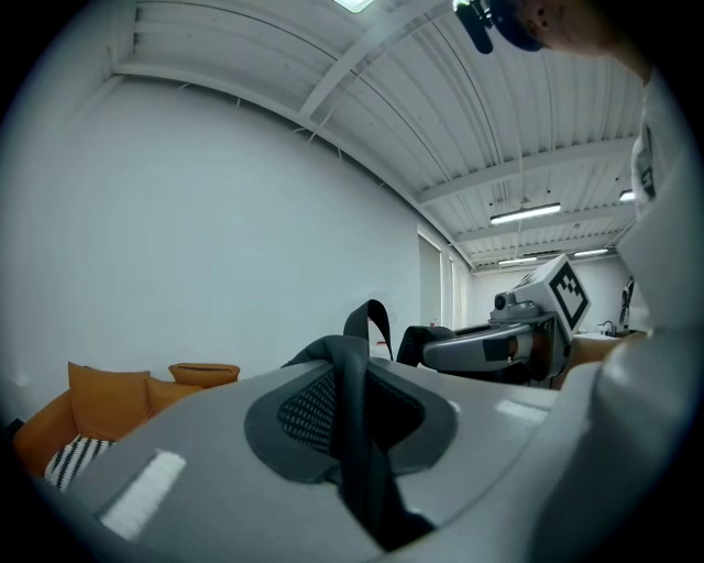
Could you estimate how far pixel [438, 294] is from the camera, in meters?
3.197 m.
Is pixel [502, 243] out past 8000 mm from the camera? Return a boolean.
False
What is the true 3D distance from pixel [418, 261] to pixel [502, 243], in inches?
132.4 in.
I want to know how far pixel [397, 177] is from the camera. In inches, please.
74.9 in.
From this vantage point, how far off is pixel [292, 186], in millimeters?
1170 mm.
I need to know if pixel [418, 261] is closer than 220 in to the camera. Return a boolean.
True
